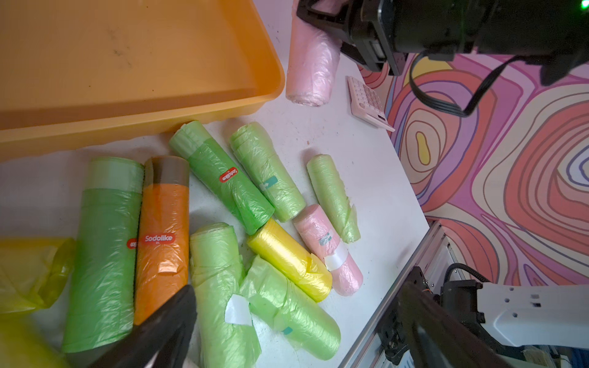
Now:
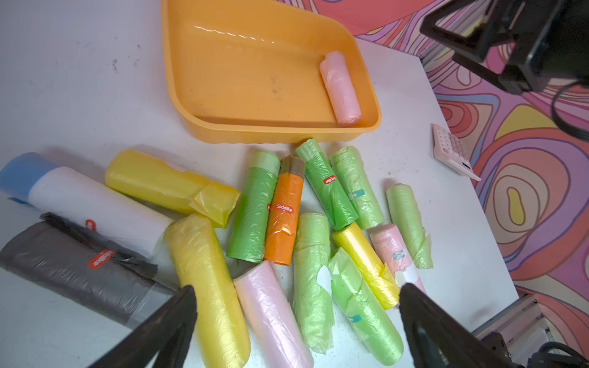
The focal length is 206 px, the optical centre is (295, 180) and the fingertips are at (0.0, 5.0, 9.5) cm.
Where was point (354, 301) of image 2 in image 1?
[281, 315]
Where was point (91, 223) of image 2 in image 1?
out of view
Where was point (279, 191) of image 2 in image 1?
[146, 215]
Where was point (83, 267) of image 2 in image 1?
out of view
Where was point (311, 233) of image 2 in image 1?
[209, 259]
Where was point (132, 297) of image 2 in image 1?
out of view
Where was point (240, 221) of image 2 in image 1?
[77, 285]
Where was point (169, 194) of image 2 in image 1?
out of view
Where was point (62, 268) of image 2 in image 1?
out of view
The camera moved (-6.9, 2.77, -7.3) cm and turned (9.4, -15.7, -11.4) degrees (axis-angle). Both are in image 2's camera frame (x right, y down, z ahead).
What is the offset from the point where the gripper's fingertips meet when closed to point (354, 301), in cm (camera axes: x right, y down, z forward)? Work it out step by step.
Same point in image 1: (281, 315)
Lens distortion: small
Corrected for the turn = (281, 315) rotated by (-9.4, 15.7, 11.4) degrees = (306, 369)
Disparity in y = 369 − 301 = 68 px
Pixels from centre = 369 − 180 = 189 px
Depth = (focal length × move down − pixels from centre × move ahead) / disparity = (206 × 2.77 − 189 × (-7.3)) / 68 = (570.62 − (-1379.7)) / 68 = 1950.32 / 68 = 28.7 cm
Right of the camera ≈ 8.3 cm
Down from the camera ≈ 15.8 cm
Offset = (right, down, depth) − fingertips = (8.3, 15.8, 28.7) − (0.0, 5.0, 9.5) = (8.3, 10.8, 19.2) cm
Between the fingers? no
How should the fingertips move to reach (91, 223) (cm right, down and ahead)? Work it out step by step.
Same point in image 1: out of view, so can't triangulate
Estimated depth ≈ 20.5 cm
Right of the camera ≈ -20.4 cm
Down from the camera ≈ 4.0 cm
Offset = (right, down, depth) − fingertips = (-20.4, 4.0, 20.5) − (0.0, 5.0, 9.5) = (-20.4, -1.0, 11.0) cm
Between the fingers? no
